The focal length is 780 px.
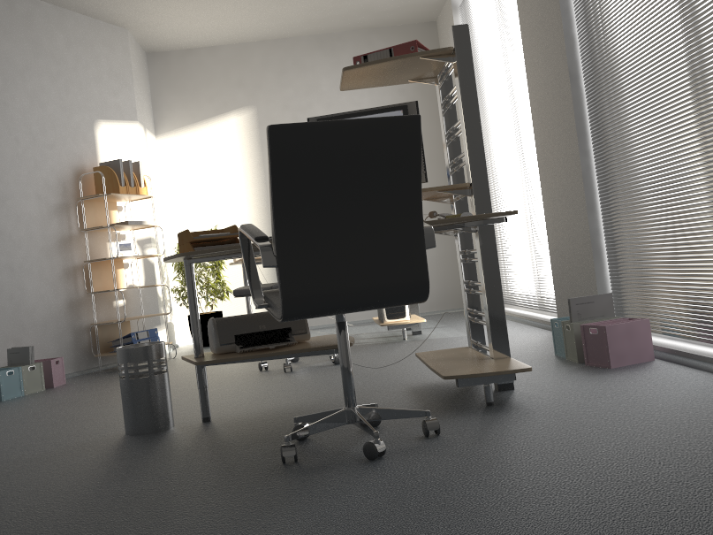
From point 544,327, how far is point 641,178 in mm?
1848

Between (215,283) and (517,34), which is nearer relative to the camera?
(517,34)

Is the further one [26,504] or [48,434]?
[48,434]

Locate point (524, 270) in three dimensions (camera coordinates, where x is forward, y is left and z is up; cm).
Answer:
(614, -130, -2)

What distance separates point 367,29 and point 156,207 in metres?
2.81

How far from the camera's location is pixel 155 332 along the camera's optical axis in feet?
21.0

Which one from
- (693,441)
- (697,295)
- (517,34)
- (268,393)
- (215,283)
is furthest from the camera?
(215,283)

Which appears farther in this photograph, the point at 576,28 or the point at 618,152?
the point at 576,28

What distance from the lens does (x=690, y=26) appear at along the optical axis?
3195mm

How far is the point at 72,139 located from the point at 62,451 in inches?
149

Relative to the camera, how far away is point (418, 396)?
3.44 metres

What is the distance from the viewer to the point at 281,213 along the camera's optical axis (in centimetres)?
237

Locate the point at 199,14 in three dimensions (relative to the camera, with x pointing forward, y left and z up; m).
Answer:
(6.91, 1.41, 2.27)

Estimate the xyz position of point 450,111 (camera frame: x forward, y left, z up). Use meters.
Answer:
(3.80, -0.45, 0.76)

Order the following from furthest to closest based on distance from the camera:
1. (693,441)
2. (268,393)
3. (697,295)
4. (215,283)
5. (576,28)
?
(215,283), (576,28), (268,393), (697,295), (693,441)

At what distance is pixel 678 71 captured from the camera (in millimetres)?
3337

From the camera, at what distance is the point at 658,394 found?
291 centimetres

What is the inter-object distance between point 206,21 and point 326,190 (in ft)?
17.4

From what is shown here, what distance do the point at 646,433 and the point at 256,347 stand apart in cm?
171

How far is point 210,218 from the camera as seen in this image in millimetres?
7894

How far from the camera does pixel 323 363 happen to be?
16.5 ft

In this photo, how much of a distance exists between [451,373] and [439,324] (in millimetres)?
3784

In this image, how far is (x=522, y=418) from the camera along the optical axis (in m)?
2.77
